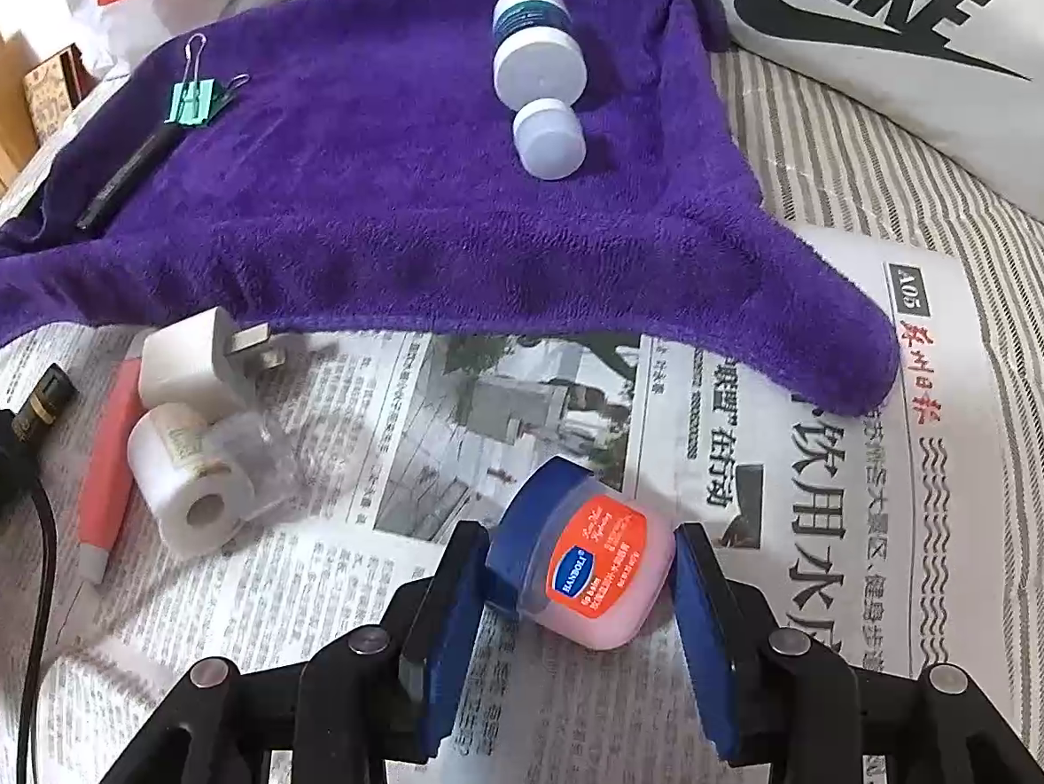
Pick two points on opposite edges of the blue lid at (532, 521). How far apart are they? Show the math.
True size: about 3.5 cm
Edge pixels: (489, 603), (565, 460)
Size in the image = sqrt((565 - 489)^2 + (603 - 460)^2) = 162 px
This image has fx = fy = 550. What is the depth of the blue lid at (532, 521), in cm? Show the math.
Depth = focal length * true size / size in the image = 550 * 3.5 / 162 = 11.9 cm
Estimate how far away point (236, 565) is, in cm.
12.0
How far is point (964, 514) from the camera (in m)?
0.124
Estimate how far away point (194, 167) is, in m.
0.196
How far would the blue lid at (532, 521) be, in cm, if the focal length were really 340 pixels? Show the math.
Depth = focal length * true size / size in the image = 340 * 3.5 / 162 = 7.3 cm
